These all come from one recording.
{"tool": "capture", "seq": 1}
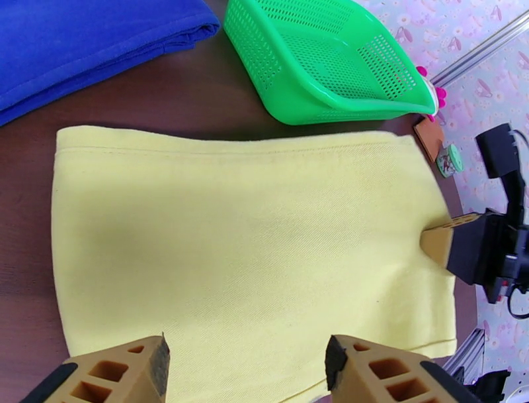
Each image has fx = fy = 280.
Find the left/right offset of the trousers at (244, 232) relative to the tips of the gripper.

0.3in left

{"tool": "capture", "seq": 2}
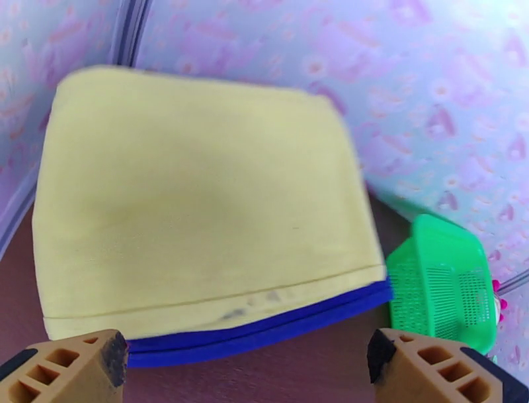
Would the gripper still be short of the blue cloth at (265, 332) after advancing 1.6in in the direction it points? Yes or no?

yes

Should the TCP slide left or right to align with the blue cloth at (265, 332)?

right

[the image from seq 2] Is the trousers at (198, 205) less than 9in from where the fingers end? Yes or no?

yes

